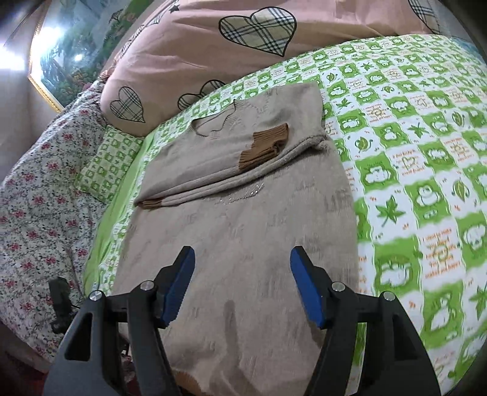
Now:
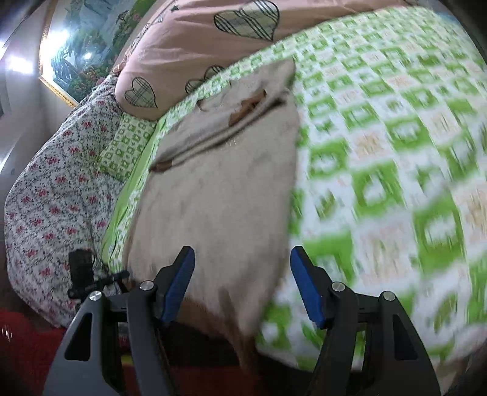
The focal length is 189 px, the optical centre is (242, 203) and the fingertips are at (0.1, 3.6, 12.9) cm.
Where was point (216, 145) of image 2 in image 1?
[222, 192]
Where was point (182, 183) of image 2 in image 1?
[177, 233]
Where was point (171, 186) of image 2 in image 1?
[163, 232]
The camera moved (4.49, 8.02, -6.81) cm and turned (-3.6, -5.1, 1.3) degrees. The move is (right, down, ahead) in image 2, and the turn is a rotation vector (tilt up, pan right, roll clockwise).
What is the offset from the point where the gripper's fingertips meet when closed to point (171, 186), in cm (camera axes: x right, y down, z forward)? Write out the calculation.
Same point in image 1: (163, 232)
Lens distortion: too large to triangulate
Depth ≈ 34.4 cm
Right of the camera ≈ -13.7 cm
Down from the camera ≈ -3.2 cm
Offset = (right, down, depth) - fingertips = (-13.7, -3.2, 34.4) - (0.1, 3.6, 12.9) = (-13.8, -6.8, 21.5) cm
Would closing now pinch that exact spot? no
